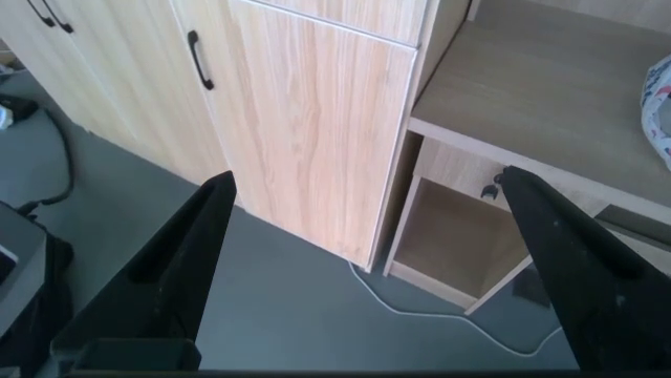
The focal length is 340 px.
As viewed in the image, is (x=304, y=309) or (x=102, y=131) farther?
(x=102, y=131)

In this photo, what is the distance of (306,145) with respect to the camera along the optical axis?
702mm

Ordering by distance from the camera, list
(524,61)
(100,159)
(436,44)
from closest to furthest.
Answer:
(436,44) → (524,61) → (100,159)

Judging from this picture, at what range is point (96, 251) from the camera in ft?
3.74

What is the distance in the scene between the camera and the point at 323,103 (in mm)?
593

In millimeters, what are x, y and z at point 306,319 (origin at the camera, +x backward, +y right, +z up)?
(-1026, -82, -360)

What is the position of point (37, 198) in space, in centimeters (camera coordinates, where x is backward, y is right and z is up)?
(-125.1, -107.5, -0.3)

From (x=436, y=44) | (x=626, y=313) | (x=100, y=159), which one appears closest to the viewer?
(x=626, y=313)

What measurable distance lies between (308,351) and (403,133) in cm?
70.2

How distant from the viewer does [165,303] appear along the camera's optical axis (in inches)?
3.14

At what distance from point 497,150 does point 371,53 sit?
9.02 inches

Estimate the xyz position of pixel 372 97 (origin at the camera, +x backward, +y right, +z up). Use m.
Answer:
(-0.536, 0.059, 0.155)

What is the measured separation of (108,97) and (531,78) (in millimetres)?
1043

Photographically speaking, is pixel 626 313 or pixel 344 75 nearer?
pixel 626 313

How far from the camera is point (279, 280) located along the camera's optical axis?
1090 millimetres

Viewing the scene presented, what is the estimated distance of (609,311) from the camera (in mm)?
79

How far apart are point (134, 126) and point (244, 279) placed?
0.57 m

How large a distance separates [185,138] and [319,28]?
58.7cm

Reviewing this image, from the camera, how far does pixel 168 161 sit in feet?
3.63

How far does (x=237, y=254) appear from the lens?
3.729 feet

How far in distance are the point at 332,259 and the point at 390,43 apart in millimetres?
792

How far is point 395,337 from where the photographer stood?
1.00 meters

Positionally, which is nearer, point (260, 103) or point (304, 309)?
point (260, 103)
